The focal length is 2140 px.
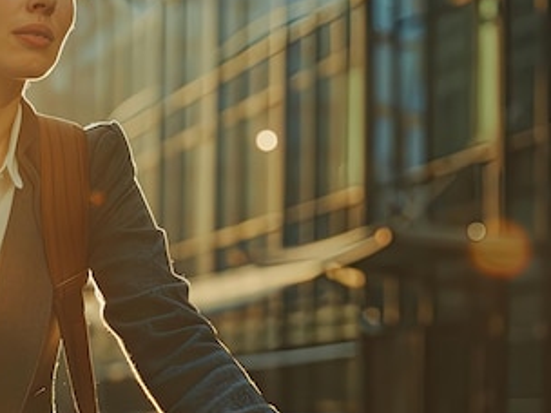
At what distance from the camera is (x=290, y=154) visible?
107 feet

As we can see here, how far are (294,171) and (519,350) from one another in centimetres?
725

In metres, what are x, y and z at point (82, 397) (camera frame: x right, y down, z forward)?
(-0.30, 0.29, 3.30)

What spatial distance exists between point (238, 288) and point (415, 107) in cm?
519

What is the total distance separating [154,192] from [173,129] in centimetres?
180

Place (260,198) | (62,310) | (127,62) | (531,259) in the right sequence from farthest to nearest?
(127,62) > (260,198) > (531,259) > (62,310)

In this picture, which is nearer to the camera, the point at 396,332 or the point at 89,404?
the point at 89,404

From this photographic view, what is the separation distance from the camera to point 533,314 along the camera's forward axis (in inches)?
1025

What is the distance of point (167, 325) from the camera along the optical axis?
320 cm

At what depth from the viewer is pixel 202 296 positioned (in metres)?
34.9

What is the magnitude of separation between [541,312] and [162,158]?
15.1m

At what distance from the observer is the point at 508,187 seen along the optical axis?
1039 inches

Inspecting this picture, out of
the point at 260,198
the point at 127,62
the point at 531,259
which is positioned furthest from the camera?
the point at 127,62

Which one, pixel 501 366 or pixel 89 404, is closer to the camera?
pixel 89 404

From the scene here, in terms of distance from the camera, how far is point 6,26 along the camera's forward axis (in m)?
3.10

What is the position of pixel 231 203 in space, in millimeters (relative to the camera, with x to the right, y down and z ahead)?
(-736, -45, 35528)

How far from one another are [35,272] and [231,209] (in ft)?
106

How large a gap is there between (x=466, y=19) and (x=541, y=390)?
16.2 ft

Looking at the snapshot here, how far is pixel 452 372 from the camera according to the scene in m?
27.4

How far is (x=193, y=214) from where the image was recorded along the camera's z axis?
37784mm

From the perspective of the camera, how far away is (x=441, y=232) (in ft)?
80.9

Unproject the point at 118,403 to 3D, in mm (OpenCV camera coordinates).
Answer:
(-2649, 3324, 36171)

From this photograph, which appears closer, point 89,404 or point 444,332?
point 89,404
